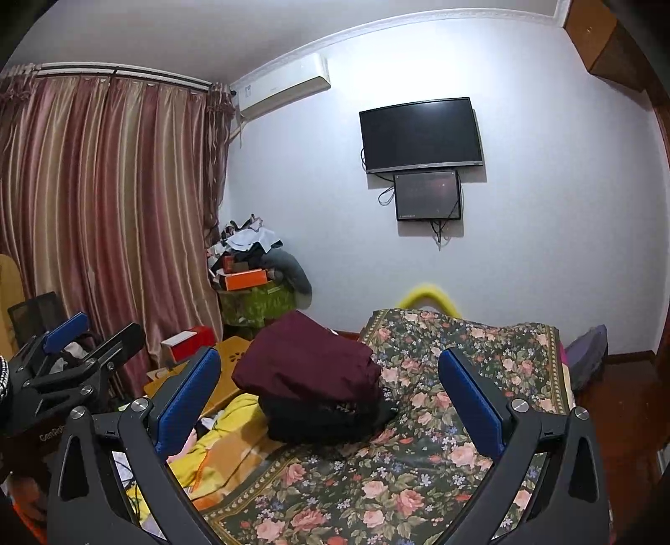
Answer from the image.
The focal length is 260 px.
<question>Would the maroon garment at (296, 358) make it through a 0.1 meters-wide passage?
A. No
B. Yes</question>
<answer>A. No</answer>
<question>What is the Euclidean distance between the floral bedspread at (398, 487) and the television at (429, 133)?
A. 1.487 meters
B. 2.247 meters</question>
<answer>A. 1.487 meters</answer>
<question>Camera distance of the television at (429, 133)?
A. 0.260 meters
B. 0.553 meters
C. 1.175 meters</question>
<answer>C. 1.175 meters</answer>
